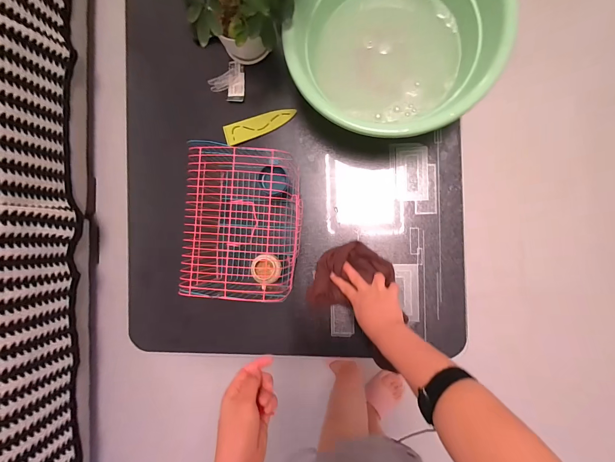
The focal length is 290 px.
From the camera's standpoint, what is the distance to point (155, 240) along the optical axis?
0.645 metres

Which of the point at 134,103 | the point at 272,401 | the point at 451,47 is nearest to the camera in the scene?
the point at 272,401

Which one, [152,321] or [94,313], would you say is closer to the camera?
[152,321]

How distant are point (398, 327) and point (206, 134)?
605mm

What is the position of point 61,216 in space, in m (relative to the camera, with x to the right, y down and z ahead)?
(-0.770, -0.047, 0.908)

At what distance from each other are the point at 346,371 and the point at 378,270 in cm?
49.4

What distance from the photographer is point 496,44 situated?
17.60 inches

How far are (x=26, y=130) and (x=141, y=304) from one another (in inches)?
27.05

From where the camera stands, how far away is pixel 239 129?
0.599 metres

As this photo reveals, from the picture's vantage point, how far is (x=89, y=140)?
3.563 feet

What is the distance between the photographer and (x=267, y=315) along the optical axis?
797mm

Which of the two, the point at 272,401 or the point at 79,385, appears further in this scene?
the point at 79,385

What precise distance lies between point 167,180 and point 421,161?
558 mm

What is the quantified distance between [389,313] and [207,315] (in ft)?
1.569

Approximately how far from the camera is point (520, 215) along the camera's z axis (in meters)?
1.424

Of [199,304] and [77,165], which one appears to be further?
[77,165]

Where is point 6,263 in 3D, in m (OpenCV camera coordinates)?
(-0.853, 0.093, 0.822)

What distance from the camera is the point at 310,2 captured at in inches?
19.05

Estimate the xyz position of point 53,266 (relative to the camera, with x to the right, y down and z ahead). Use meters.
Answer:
(-0.794, 0.112, 0.906)

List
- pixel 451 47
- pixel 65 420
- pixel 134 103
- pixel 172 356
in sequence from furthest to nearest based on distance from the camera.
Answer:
pixel 172 356
pixel 65 420
pixel 134 103
pixel 451 47

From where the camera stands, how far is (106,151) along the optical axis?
1.166 meters

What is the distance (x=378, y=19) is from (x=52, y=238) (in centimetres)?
106.8

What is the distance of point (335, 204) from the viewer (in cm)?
58.0
